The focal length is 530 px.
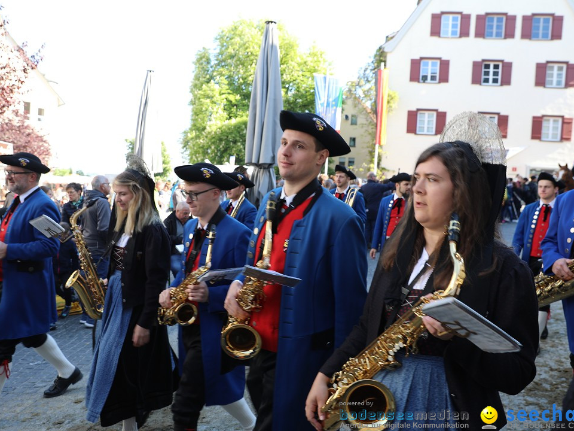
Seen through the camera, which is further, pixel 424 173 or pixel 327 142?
pixel 327 142

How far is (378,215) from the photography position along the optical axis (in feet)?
32.7

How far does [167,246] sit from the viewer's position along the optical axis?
429 cm

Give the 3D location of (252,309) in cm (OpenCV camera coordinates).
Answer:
(-20, 55, 309)

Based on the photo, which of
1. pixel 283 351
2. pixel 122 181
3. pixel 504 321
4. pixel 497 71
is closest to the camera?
pixel 504 321

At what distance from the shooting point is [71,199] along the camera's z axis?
948 cm

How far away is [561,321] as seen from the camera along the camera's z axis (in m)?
8.34

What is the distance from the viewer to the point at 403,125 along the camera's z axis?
3434 cm

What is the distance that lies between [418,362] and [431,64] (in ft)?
114

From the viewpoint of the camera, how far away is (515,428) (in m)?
4.46

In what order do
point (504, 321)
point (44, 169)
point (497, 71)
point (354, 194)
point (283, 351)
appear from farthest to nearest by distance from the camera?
point (497, 71) → point (354, 194) → point (44, 169) → point (283, 351) → point (504, 321)

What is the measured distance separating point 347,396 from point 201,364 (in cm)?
183

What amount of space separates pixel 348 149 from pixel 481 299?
64.3 inches

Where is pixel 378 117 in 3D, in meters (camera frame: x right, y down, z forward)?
(4.80, -5.14, 27.76)

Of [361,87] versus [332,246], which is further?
[361,87]

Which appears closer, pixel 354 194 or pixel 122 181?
pixel 122 181

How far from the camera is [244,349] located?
310cm

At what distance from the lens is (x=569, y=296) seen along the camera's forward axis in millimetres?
4504

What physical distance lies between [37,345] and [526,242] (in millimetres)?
5960

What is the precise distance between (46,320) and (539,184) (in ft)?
20.6

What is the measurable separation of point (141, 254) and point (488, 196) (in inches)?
110

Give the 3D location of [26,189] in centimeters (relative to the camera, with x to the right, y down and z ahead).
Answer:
(-250, -25, 516)

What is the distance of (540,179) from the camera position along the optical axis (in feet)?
23.6
